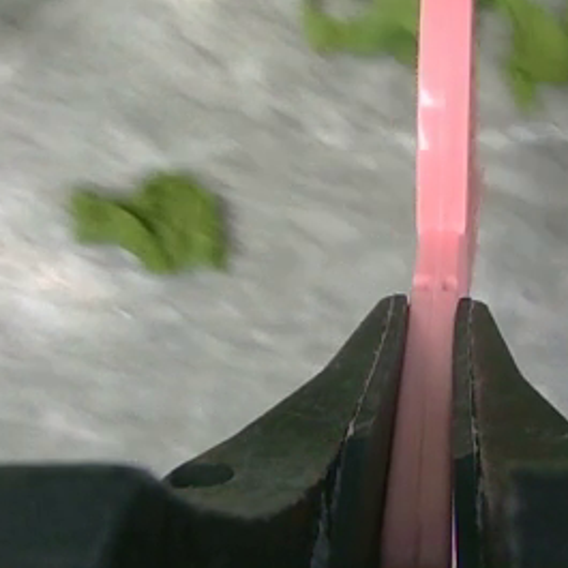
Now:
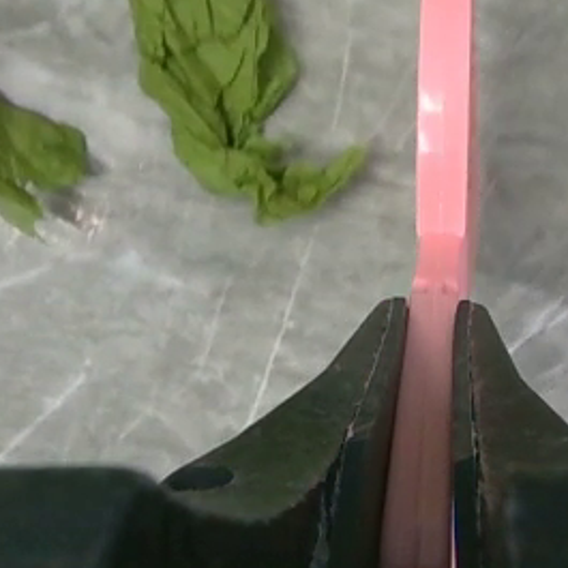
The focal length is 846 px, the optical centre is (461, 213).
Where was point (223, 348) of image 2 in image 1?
hidden
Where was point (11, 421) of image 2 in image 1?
out of view
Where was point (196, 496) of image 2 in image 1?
on the gripper
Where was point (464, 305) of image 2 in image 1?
on the gripper
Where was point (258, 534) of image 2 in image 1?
on the gripper
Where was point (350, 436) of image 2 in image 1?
on the gripper
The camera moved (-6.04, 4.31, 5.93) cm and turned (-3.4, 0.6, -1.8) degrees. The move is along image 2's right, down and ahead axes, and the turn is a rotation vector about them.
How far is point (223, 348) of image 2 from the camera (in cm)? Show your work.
Match in image 1: hidden, so can't triangulate
Estimated depth ≈ 29.7 cm
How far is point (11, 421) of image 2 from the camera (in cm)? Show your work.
Match in image 1: out of view, so can't triangulate
Estimated depth ≈ 29.2 cm
